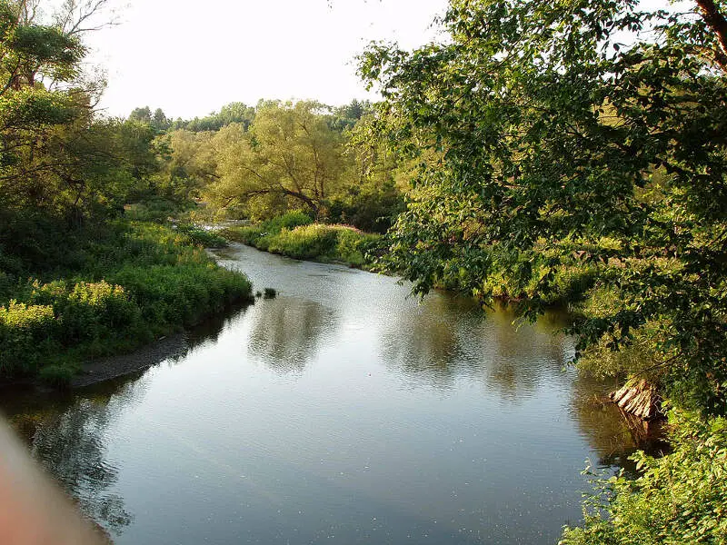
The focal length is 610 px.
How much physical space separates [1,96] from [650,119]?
18.9 metres

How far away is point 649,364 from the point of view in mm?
12680

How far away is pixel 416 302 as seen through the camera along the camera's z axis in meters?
26.1

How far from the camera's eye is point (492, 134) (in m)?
6.88

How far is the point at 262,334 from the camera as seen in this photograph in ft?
66.0

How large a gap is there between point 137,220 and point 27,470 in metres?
26.5

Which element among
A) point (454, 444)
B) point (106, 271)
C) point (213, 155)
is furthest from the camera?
point (213, 155)

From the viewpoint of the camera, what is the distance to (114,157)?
76.0 feet

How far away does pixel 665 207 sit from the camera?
26.8 feet

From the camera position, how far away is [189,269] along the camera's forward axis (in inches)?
911

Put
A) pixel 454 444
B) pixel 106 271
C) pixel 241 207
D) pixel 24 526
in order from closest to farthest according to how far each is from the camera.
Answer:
pixel 24 526 < pixel 454 444 < pixel 106 271 < pixel 241 207

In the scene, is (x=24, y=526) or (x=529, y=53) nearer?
(x=529, y=53)

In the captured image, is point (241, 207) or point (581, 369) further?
point (241, 207)

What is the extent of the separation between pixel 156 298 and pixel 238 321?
3.51 meters

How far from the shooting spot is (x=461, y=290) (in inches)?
302

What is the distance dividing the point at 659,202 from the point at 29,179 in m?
20.8

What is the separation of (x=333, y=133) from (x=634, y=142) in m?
43.6

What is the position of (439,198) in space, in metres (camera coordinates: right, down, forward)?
(0.95, -0.93, 7.61)

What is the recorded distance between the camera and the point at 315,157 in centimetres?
4716

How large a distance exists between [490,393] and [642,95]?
31.6 feet

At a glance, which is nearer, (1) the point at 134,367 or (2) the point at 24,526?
(2) the point at 24,526

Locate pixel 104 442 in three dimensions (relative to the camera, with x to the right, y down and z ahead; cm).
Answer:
(-505, 331, 1178)

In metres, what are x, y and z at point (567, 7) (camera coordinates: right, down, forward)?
(2.43, -3.15, 7.20)
